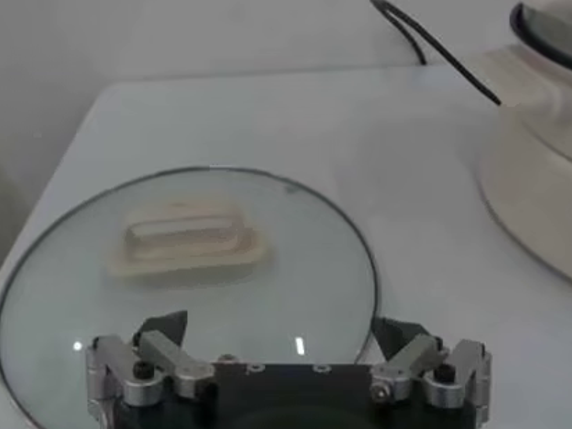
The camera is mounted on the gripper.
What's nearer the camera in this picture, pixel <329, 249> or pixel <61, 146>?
Pixel <329, 249>
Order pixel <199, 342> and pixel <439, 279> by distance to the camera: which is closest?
Pixel <199, 342>
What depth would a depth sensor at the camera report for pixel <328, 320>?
320 mm
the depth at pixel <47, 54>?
594 mm
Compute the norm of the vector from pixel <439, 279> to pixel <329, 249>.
86 mm
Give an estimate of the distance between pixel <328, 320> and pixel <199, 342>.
90 mm
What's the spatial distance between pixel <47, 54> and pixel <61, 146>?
141 mm
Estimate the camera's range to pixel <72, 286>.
339 mm
